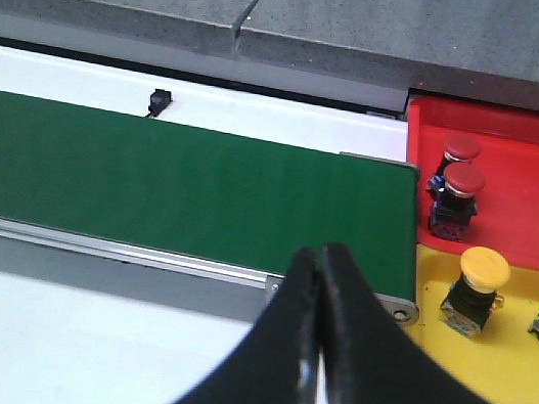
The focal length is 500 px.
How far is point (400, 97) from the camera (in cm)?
64.3
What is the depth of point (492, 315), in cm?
43.9
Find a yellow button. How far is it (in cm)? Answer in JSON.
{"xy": [485, 267], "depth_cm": 38.3}
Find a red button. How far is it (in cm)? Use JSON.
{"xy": [461, 146], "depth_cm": 49.6}
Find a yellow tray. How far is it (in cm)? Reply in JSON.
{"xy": [502, 364], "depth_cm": 40.4}
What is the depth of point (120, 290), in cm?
42.5
